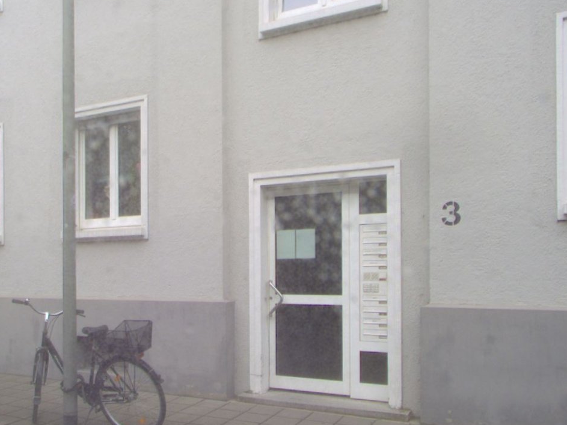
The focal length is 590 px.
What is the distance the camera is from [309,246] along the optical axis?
637 centimetres

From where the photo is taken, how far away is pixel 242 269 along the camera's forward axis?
6.42 metres

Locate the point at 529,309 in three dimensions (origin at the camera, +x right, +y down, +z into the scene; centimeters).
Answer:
(199, 78, 529)

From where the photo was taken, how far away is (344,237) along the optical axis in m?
6.25

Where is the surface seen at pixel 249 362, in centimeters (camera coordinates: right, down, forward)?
(-36, 154, 626)

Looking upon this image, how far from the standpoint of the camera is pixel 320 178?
6.20 meters

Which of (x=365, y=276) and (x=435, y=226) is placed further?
(x=365, y=276)

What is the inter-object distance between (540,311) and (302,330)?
2.16 metres

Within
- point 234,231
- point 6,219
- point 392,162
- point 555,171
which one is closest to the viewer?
point 555,171

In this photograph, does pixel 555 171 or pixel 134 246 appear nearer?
pixel 555 171

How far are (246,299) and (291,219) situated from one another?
96cm

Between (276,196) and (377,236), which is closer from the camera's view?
(377,236)

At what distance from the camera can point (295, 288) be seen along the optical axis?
638cm

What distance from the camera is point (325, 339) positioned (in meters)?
6.24

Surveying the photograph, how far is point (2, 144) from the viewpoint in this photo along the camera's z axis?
25.2 feet

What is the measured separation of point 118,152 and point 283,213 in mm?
2279

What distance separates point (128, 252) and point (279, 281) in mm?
1838

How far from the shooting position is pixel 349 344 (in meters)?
6.12

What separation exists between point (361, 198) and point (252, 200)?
1109mm

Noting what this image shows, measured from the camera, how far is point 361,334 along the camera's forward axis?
6110 mm

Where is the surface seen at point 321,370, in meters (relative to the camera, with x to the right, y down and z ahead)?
(0.39, 1.58, 6.20)

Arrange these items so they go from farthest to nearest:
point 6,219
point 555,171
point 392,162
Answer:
point 6,219
point 392,162
point 555,171

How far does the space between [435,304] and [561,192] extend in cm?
131
